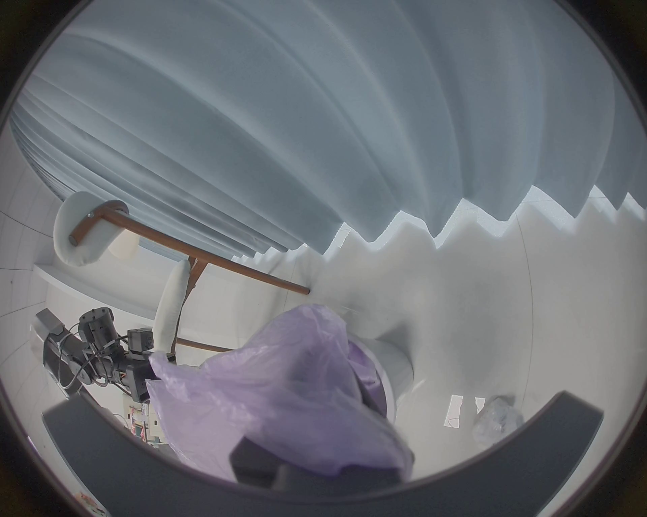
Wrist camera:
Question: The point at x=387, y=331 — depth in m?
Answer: 0.414 m

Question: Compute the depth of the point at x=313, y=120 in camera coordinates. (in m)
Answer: 0.253 m

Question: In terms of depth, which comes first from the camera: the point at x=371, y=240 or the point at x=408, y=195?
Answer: the point at x=408, y=195

